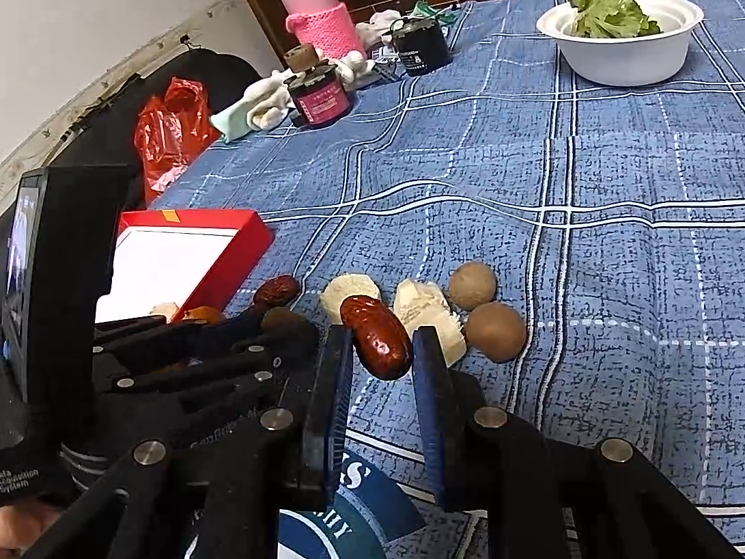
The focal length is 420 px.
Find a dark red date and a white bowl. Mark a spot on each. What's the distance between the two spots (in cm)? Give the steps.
Dark red date: pixel (278, 291), depth ≈ 24.7 cm
White bowl: pixel (604, 60), depth ≈ 26.8 cm
Offset across the image ≈ 28.5 cm
Depth offset = 26.8 - 24.7 = 2.1 cm
Straight-line distance = √(offset across the image² + depth offset²) = √(28.5² + 2.1²) = 28.6 cm
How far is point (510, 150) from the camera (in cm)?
26.9
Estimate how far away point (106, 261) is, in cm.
10.2
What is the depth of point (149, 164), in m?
0.951
